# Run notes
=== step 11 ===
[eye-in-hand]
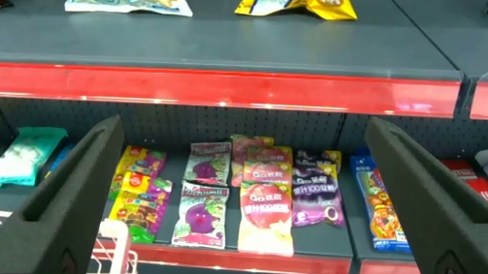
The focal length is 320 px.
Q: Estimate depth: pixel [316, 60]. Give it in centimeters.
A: ~36.8 cm
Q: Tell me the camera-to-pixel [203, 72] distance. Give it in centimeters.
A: ~34.4 cm
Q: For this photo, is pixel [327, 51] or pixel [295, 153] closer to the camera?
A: Pixel [327, 51]
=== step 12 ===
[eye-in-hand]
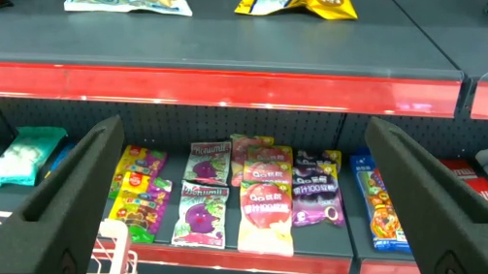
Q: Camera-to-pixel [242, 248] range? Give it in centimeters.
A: ~62.3 cm
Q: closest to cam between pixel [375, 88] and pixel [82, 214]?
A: Pixel [82, 214]
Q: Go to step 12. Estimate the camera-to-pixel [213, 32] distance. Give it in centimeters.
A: ~42.1 cm
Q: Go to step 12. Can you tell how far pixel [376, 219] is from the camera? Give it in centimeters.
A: ~67.1 cm
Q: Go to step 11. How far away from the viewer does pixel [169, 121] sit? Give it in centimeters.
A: ~78.3 cm
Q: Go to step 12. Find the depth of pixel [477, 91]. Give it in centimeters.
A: ~36.2 cm
